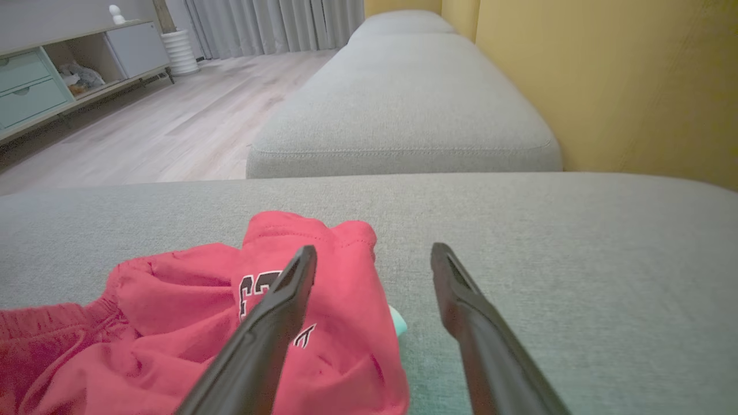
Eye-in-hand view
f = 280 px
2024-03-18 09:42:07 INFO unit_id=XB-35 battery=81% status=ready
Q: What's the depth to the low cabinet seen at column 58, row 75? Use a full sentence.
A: The photo places the low cabinet seen at column 58, row 75 at a depth of 155.1 cm.
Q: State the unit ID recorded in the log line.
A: The unit ID recorded in the log line is XB-35.
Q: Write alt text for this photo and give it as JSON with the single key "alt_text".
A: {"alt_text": "A red garment lies crumpled on a grey sofa between two dark gripper fingers, with a low cabinet and wooden floor in the background."}
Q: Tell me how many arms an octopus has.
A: An octopus has eight arms.
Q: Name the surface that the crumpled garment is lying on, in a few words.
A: A grey fabric sofa
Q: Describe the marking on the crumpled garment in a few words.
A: Black lettering with white outlines
